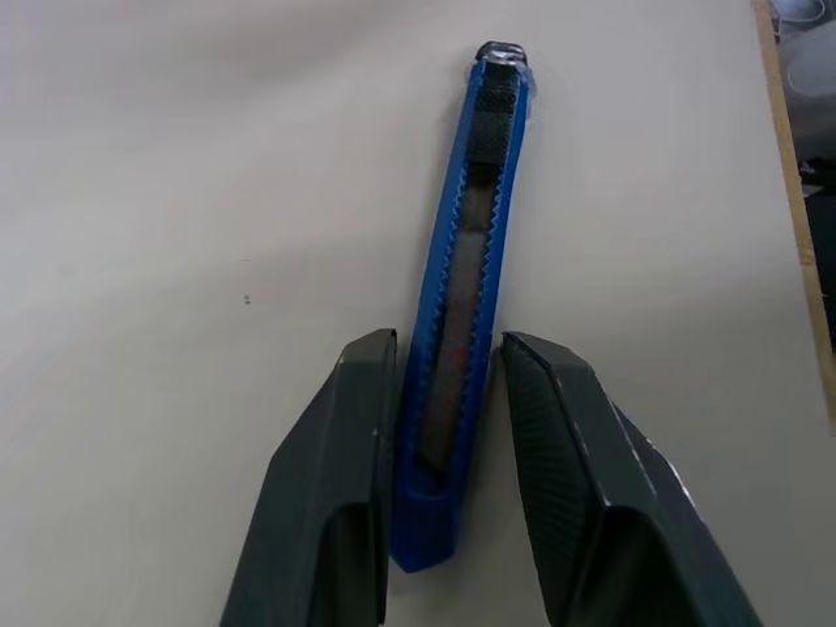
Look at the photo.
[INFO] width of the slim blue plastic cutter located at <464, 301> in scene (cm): 1.4
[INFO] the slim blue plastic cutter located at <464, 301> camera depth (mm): 94
